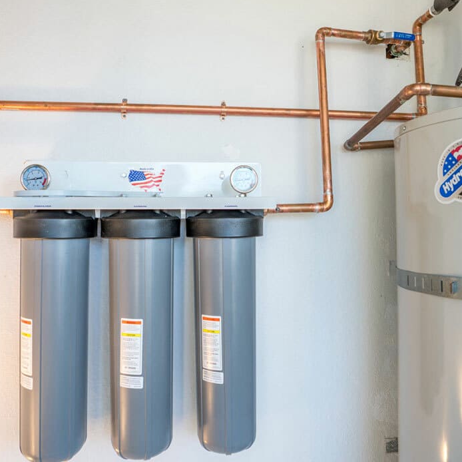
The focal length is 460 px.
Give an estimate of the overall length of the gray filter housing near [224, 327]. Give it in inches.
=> 22.3 inches
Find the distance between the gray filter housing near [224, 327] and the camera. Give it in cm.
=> 107.3 centimeters
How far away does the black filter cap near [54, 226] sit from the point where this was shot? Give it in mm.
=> 1033 millimeters
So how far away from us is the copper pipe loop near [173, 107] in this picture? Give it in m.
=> 1.226 meters
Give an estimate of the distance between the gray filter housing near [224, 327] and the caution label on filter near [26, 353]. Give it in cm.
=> 44.9 centimeters
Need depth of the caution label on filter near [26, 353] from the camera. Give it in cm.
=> 104.5 centimeters
